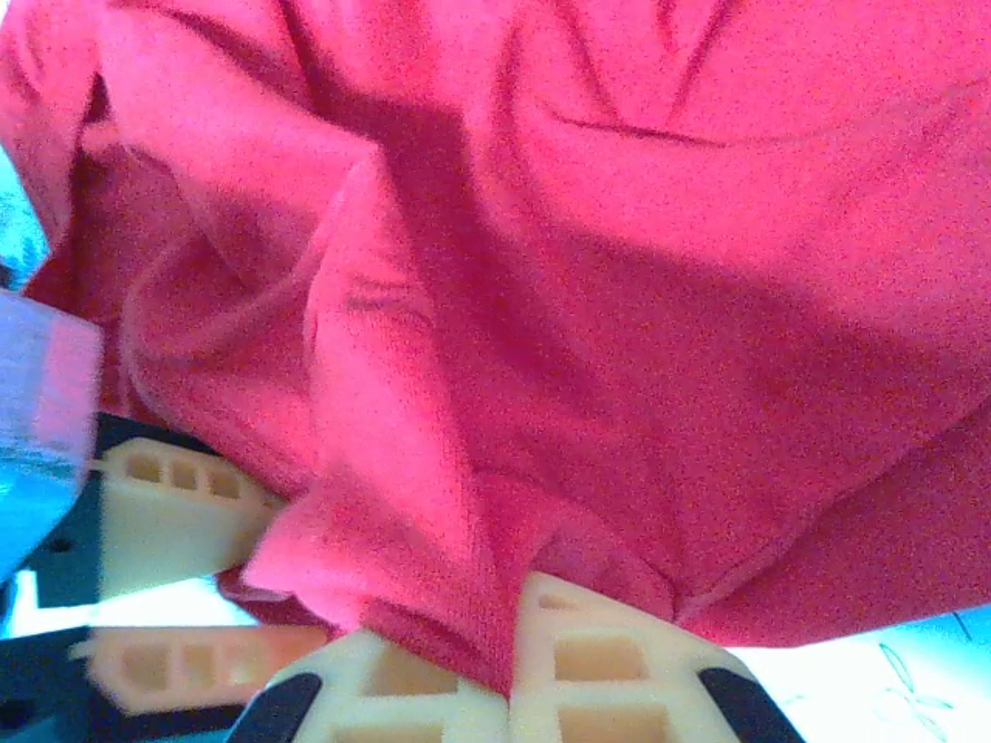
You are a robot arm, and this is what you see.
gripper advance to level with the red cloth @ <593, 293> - 8.8 centimeters
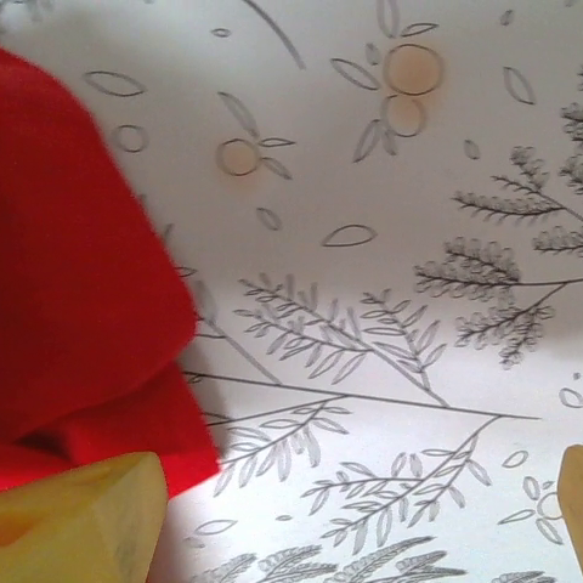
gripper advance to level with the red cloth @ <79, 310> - 1.8 centimeters
